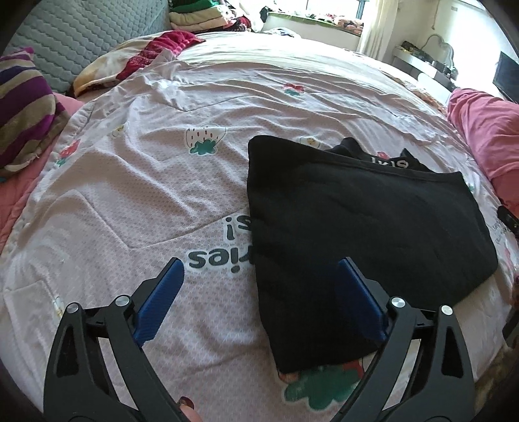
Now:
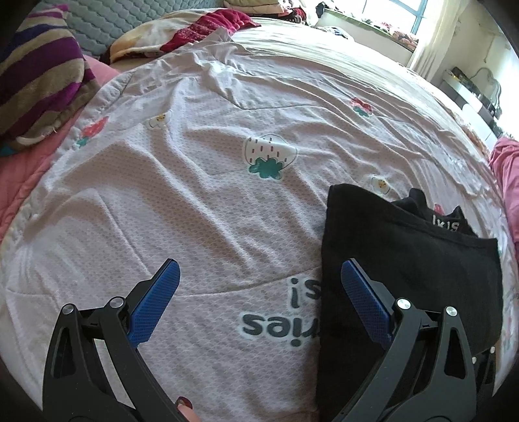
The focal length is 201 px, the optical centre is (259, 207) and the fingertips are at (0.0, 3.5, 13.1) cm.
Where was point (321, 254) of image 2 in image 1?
[248, 195]
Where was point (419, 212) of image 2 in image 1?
[353, 155]
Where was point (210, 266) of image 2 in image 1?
[162, 222]
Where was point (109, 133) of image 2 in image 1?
[82, 149]
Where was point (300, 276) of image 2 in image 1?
[233, 215]
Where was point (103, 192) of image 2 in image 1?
[81, 189]
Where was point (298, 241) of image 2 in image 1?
[230, 190]
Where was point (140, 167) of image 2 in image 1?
[107, 165]
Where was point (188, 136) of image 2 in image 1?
[142, 138]
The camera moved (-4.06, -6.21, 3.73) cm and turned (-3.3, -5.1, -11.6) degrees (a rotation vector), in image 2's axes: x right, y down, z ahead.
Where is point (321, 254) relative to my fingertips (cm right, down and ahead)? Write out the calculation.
Same point in image 1: (248, 195)
Lens distortion: small
With the camera's turn undone = (248, 195) rotated by (3.3, 5.1, 11.6) degrees = (270, 183)
Disparity in y = 183 − 254 = -71 px
Pixels from centre = 183 − 207 = -24 px
Depth = (focal length × move down − pixels from centre × move ahead) ÷ disparity = (201 × (-6.21) − (-24) × 3.73) ÷ (-71) = (-1248.21 − (-89.52)) ÷ (-71) = -1158.69 ÷ (-71) = 16.3 cm
Right of the camera ≈ 5.4 cm
Down from the camera ≈ 4.0 cm
Offset = (right, down, depth) − fingertips = (5.4, 4.0, 16.3) − (0.0, 3.5, 13.1) = (5.4, 0.5, 3.2) cm
Between the fingers? no
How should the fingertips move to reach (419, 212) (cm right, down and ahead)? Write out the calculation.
Same point in image 1: (353, 155)
Lens distortion: too large to triangulate
Estimated depth ≈ 19.1 cm
Right of the camera ≈ 20.1 cm
Down from the camera ≈ 0.7 cm
Offset = (right, down, depth) − fingertips = (20.1, 0.7, 19.1) − (0.0, 3.5, 13.1) = (20.1, -2.8, 6.0) cm
Between the fingers? no
